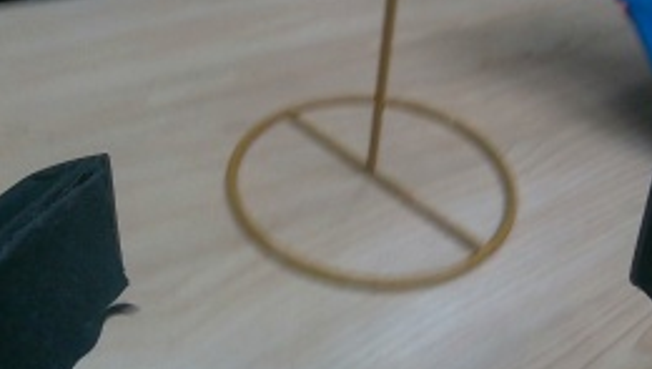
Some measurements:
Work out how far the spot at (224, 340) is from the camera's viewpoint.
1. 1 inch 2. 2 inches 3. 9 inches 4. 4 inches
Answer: 3.
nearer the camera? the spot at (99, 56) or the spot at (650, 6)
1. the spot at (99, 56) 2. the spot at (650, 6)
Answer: 2.
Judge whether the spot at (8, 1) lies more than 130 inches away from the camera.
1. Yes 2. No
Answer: 2.
